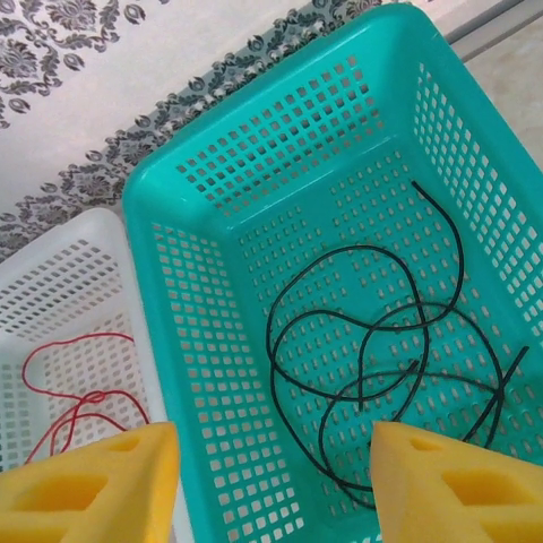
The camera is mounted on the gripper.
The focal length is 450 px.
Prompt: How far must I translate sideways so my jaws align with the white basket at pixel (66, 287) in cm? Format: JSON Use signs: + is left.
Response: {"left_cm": 20}

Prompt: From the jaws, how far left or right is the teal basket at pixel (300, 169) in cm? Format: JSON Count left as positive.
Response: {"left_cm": -3}

